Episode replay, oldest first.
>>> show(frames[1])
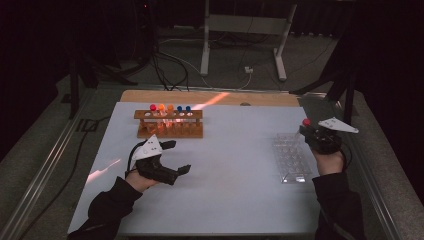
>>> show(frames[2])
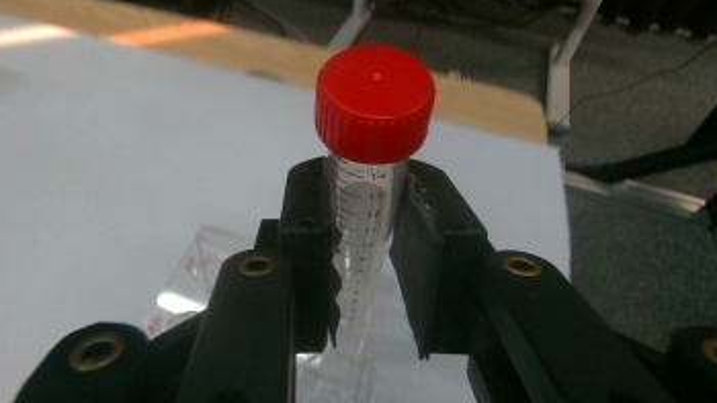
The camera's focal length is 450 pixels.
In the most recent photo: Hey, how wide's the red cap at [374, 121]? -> 0.6 inches
